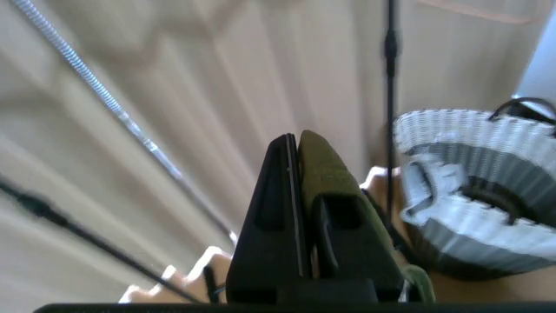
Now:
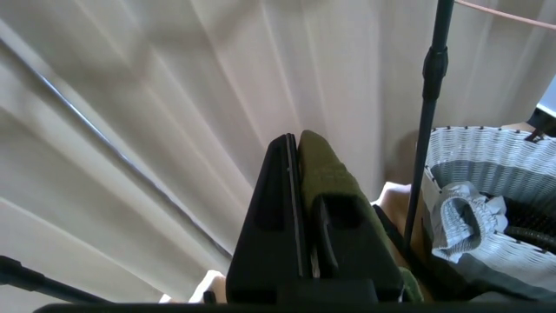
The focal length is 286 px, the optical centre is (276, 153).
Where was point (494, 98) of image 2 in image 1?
[471, 89]
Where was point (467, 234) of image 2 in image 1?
[427, 194]
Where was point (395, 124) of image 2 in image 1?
[377, 110]
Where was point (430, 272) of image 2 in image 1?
[409, 246]
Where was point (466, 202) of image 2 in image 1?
[423, 165]
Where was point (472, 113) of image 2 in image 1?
[450, 102]
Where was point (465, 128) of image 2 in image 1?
[436, 111]
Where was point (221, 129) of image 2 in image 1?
[217, 107]
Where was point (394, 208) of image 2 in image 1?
[380, 190]
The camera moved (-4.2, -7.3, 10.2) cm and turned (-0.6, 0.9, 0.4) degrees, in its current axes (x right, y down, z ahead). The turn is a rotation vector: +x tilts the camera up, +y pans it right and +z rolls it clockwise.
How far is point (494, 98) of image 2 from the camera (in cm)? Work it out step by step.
Match in image 1: (471, 89)
Lens distortion: small
Corrected for the turn = (471, 89) rotated by (0.6, -0.9, -0.4) degrees = (464, 85)
Parallax in x = 464 - 494 = -30 px
Pixels from centre = 464 - 276 = 188 px
Depth = (focal length * move right - pixels from centre * move ahead) / parallax = (286 * (-4.2) - 188 * 10.2) / (-30) = (-1201.2 - 1917.6) / (-30) = -3118.8 / (-30) = 104.0 cm
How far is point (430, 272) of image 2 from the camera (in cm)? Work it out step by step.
Match in image 1: (409, 246)
Lens distortion: small
Corrected for the turn = (409, 246) rotated by (0.6, -0.9, -0.4) degrees = (404, 241)
Parallax in y = 241 - 272 = -31 px
Pixels from centre = 241 - 153 = 88 px
Depth = (focal length * move down - pixels from centre * move ahead) / parallax = (286 * (-7.3) - 88 * 10.2) / (-31) = (-2087.8 - 897.6) / (-31) = -2985.4 / (-31) = 96.3 cm
